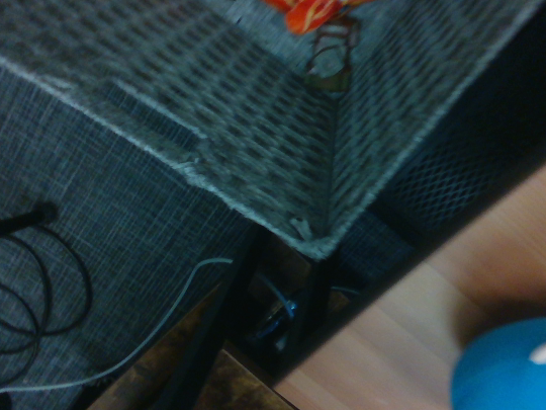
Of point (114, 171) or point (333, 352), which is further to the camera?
point (114, 171)

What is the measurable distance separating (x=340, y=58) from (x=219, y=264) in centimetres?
54.6

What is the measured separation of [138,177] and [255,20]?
1.563 feet

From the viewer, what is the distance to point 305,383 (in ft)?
1.399

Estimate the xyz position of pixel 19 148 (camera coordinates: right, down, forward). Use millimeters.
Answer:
(-446, -100, 1103)

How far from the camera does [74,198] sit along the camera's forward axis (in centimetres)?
112.9

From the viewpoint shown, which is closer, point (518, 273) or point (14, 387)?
point (518, 273)

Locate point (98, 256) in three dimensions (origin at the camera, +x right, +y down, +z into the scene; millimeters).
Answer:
(-328, 97, 1174)

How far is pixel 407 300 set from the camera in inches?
14.92

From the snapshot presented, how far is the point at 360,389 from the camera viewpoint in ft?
1.377

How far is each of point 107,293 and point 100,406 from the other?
0.706 ft

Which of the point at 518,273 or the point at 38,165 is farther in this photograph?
the point at 38,165

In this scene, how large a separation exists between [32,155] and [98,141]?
129 millimetres

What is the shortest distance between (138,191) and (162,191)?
0.045m

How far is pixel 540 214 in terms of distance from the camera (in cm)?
33.5

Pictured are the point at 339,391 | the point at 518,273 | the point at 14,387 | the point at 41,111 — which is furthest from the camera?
the point at 14,387

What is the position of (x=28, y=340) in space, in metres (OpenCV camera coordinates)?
(-0.505, 0.281, 1.305)

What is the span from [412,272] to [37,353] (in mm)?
1146

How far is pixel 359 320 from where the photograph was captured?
398mm

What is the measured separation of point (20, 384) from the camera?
1.380 m

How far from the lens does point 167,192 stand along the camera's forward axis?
109.3 cm

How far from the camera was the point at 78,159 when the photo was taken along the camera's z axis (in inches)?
43.07

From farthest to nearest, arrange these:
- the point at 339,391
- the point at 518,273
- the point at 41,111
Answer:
the point at 41,111, the point at 339,391, the point at 518,273
